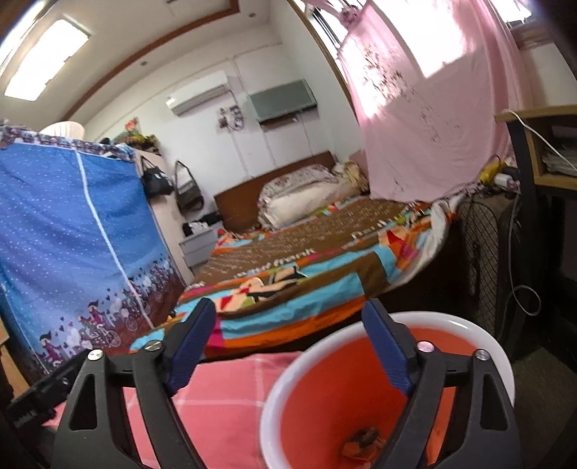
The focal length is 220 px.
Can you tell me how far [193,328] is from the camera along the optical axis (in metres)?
0.08

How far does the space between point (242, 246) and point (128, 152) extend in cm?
136.9

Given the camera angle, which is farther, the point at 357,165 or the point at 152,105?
the point at 152,105

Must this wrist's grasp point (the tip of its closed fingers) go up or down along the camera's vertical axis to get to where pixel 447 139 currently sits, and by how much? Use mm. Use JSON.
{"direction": "up", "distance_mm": 499}

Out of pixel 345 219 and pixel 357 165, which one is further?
pixel 357 165

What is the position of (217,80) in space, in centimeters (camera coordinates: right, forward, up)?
(-80.9, 202.7, 189.0)

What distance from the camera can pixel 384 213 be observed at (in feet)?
3.50

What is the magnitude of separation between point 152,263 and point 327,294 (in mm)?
1405

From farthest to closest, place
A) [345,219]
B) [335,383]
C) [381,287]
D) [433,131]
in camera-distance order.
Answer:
[345,219], [433,131], [381,287], [335,383]

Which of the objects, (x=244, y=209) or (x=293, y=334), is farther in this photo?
(x=244, y=209)

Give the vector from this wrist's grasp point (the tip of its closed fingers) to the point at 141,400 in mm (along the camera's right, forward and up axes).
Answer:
(-45, -86, -12)

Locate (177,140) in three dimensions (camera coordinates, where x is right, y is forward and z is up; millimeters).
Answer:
(-1333, 2302, 1237)

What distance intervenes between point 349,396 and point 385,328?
0.914ft

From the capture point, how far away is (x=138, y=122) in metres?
2.19

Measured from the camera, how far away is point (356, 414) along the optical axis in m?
0.27

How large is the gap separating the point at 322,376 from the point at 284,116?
2.63 m

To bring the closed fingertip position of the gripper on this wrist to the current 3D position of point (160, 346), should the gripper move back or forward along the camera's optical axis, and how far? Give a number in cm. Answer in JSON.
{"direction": "back", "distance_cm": 6.0}

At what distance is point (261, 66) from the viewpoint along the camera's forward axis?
215.8 centimetres

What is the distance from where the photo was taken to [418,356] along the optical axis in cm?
6.6

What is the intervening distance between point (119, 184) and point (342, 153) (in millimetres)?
2141

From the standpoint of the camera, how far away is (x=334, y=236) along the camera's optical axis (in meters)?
1.08

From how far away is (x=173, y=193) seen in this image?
2306 mm

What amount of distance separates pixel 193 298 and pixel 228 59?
2.90 meters

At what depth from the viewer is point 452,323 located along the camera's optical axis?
8.15 inches

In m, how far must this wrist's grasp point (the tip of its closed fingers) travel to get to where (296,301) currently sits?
0.45

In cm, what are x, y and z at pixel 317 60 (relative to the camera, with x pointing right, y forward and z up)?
(29.7, 157.5, 171.0)

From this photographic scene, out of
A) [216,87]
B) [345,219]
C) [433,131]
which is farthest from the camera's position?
[216,87]
